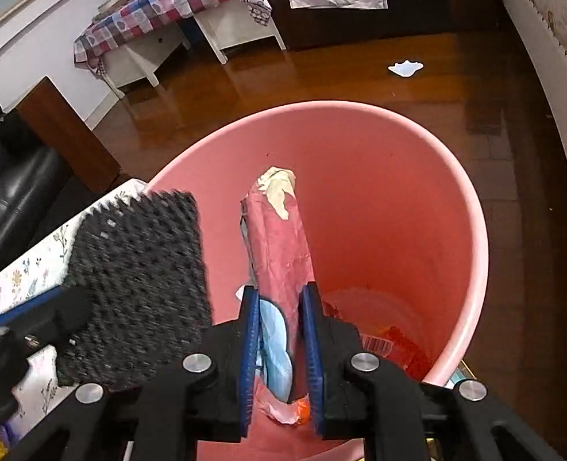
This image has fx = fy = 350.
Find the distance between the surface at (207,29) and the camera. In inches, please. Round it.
About 59 inches.

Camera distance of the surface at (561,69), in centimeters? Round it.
About 48 centimeters.

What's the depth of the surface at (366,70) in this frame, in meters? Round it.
About 1.13 meters.

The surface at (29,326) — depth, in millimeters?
About 110 millimeters.

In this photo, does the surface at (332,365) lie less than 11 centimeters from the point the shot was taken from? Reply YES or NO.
YES.

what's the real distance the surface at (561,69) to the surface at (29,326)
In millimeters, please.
About 824 millimeters.

